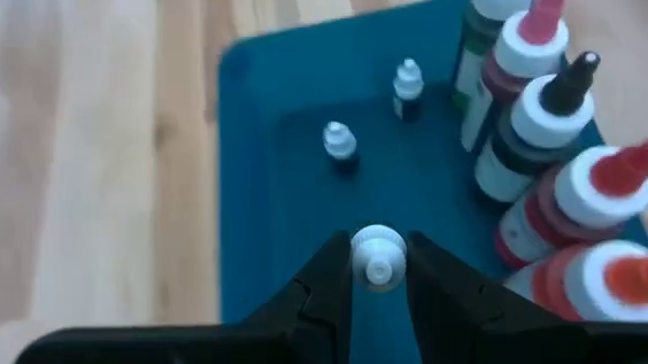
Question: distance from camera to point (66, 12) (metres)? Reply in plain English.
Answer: The camera sees point (66, 12) at a depth of 0.377 m.

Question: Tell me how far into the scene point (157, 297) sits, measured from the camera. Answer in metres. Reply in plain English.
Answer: Point (157, 297) is at a depth of 0.245 m.

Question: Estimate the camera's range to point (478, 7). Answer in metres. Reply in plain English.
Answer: Point (478, 7) lies at roughly 0.177 m from the camera.

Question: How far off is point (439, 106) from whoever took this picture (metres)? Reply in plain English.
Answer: Along the camera's viewing axis, point (439, 106) is 0.258 m out.

